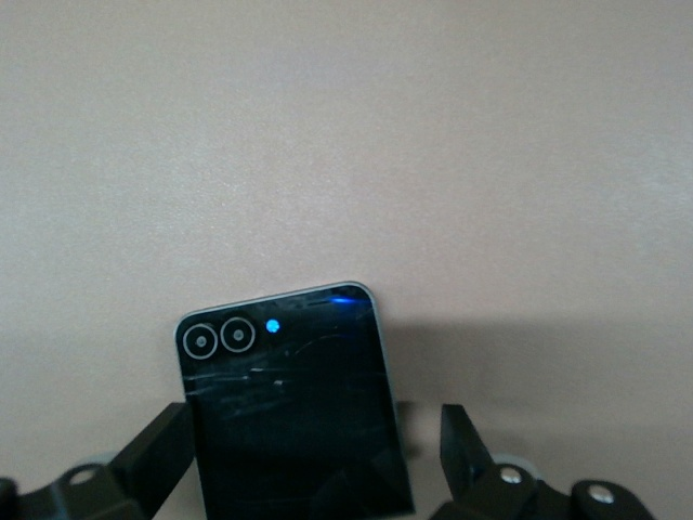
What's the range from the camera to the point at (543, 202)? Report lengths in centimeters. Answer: 16 cm
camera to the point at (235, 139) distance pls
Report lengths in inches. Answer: 6 in
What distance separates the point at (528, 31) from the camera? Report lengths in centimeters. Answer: 16 cm
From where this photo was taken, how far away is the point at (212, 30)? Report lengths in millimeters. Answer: 166 mm
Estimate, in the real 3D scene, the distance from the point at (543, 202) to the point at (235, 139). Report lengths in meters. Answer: 0.12 m
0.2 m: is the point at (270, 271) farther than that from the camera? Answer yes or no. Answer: no
